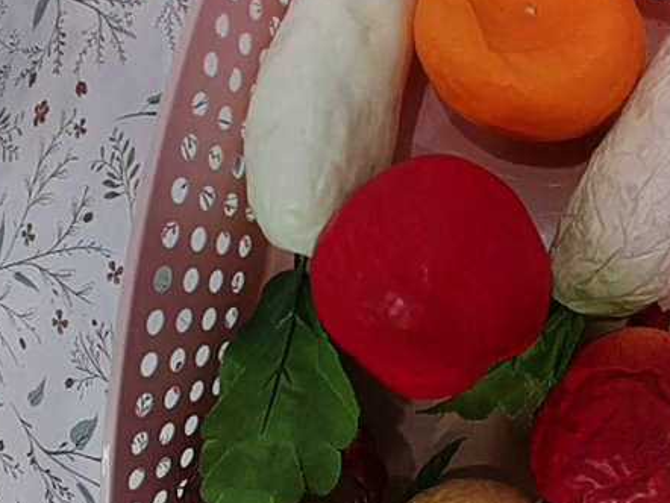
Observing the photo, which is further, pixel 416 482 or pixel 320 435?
pixel 416 482

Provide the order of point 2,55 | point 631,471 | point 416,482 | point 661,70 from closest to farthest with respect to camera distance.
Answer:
point 631,471
point 661,70
point 416,482
point 2,55

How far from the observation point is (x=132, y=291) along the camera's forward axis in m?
0.153

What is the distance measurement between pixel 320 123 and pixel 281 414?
94mm

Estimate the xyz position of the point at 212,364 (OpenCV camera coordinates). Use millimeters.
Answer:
(-49, 45, 199)

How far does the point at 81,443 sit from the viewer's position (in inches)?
10.40

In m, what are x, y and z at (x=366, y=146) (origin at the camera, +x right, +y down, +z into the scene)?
(0.010, -0.036, 0.174)

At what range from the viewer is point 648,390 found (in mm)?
121

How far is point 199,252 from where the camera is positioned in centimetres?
18.1

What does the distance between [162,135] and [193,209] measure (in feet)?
0.098

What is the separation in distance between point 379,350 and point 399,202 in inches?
1.67

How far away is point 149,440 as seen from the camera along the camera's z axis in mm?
169

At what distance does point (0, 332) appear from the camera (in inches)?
11.54

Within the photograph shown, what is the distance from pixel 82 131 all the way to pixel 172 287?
165mm

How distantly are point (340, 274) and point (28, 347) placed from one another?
0.794 feet

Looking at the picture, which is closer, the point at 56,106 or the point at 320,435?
the point at 320,435

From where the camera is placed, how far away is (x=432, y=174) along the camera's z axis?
147mm

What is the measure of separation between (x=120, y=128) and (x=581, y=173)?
233mm

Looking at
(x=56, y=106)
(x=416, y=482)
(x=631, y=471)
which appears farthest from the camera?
(x=56, y=106)

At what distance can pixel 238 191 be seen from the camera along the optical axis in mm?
196

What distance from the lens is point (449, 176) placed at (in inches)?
5.76

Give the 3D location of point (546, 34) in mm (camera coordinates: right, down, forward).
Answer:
(67, -70, 147)

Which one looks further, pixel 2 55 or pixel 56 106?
pixel 2 55
